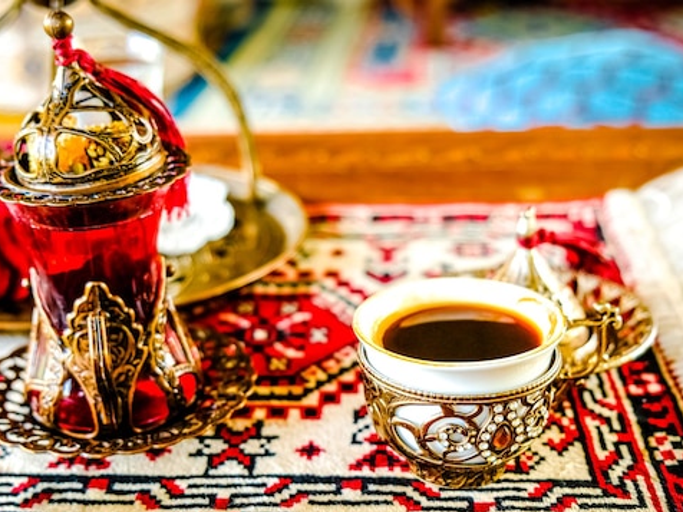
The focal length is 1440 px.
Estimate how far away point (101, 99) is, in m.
0.482
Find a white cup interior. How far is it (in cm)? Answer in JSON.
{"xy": [458, 370], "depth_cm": 45.5}
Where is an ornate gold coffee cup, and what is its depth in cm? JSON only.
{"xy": [465, 372], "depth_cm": 45.5}
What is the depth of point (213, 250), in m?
0.659
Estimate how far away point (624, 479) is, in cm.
50.0
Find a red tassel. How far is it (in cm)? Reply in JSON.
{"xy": [132, 99], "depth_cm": 49.1}
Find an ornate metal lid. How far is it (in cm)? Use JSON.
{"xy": [83, 144], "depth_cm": 47.0}
